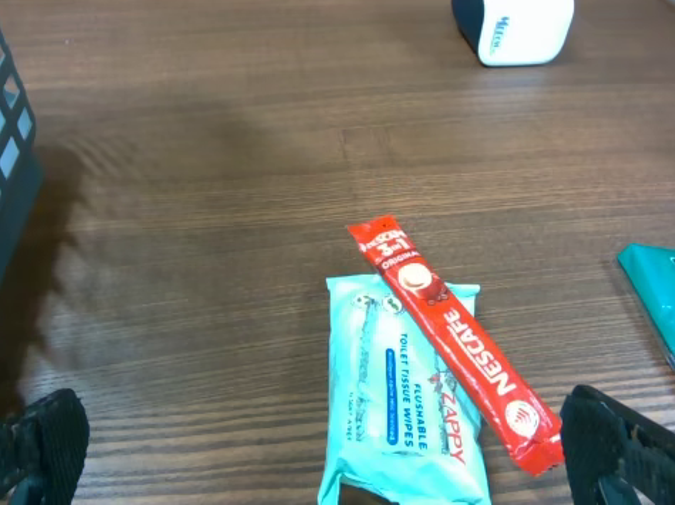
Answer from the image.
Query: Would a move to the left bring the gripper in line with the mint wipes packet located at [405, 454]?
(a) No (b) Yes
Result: a
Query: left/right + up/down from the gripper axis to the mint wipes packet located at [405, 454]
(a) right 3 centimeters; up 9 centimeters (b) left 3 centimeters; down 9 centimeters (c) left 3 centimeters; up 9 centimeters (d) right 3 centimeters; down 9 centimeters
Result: d
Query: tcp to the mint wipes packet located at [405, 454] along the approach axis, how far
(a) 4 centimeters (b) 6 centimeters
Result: b
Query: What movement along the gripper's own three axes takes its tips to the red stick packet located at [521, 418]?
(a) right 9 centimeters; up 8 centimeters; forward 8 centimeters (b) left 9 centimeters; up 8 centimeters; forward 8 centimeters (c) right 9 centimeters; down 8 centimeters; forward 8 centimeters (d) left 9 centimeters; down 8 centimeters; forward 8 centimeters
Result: c
